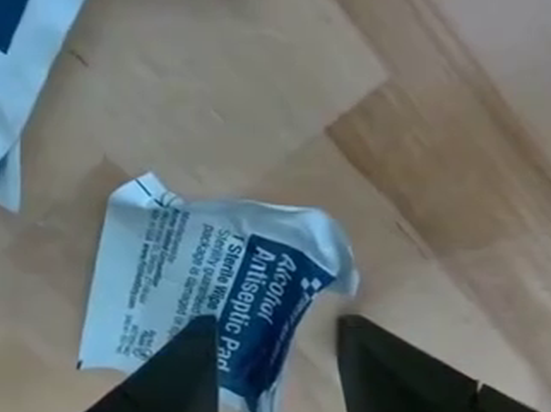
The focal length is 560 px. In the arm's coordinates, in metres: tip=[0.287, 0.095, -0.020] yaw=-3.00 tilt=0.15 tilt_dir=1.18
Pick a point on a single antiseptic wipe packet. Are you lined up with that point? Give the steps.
Single antiseptic wipe packet: pixel (207, 279)
Going straight down, the gripper lands at: (297, 349)
Error right in the image ~ -0.017 m
Error up in the image ~ 0.015 m
Image right, in the arm's axes = (cos(yaw), sin(yaw)) = (cos(-3.00), sin(-3.00)) = (-0.990, -0.141)
Image up, in the arm's axes = (-sin(yaw), cos(yaw)) = (0.141, -0.990)
Move = error right * image right + error up * image up = -0.017 * (-0.990, -0.141) + 0.015 * (0.141, -0.990) = (0.019, -0.012) m
New position = tip + move = (0.287, 0.095) + (0.019, -0.012) = (0.306, 0.083) m
Distance to move = sqrt(0.019**2 + (-0.012)**2) = 0.022 m
Lined up (within 0.02 m)? 0.022 >= 0.02, so no
